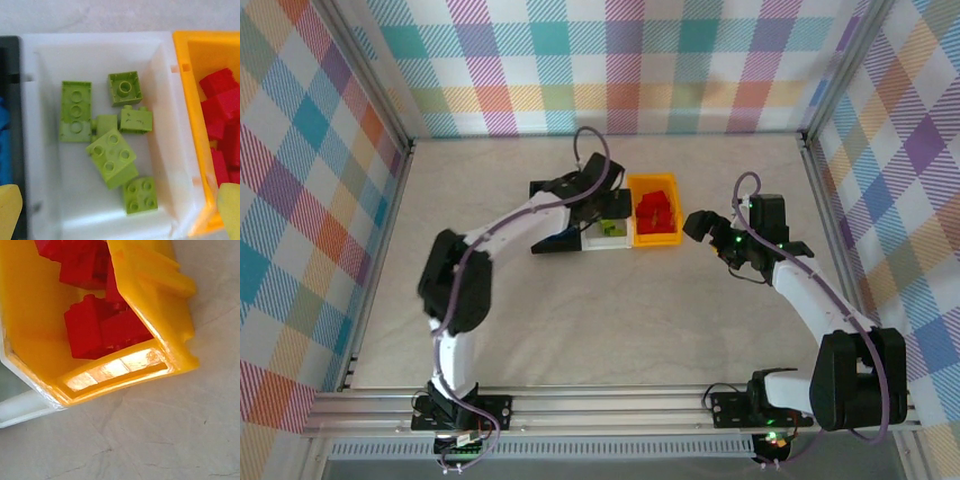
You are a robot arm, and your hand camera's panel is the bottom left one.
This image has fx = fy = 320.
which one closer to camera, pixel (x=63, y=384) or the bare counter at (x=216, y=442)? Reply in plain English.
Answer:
The closer one is the bare counter at (x=216, y=442).
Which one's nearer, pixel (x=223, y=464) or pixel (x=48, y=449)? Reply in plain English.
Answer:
The closer one is pixel (x=223, y=464).
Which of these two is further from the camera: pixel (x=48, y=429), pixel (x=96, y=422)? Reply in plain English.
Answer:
That would be pixel (x=48, y=429).
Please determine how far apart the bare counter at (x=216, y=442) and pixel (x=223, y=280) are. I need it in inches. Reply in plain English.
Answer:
About 4.1 inches apart.
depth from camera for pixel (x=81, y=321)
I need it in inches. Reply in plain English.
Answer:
About 9.6 inches from the camera.
